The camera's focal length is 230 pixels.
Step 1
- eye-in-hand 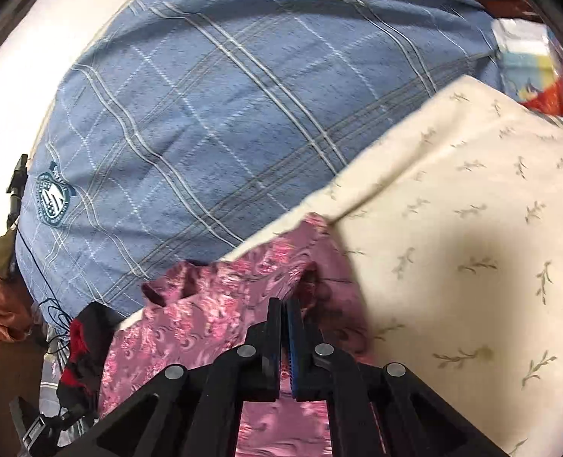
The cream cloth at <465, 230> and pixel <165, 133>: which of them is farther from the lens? pixel <165, 133>
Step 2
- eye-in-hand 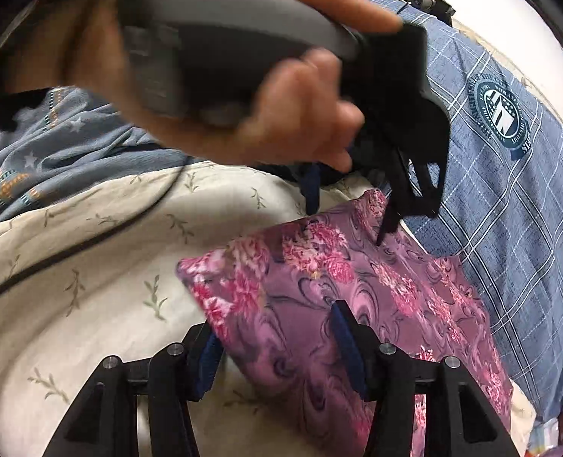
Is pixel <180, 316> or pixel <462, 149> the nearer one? pixel <180, 316>
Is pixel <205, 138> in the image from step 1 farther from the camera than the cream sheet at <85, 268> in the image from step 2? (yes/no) Yes.
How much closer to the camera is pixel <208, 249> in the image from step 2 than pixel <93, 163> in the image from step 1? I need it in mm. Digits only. 120
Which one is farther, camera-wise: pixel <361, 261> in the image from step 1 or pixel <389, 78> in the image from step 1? pixel <389, 78> in the image from step 1
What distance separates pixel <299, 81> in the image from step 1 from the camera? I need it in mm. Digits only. 214
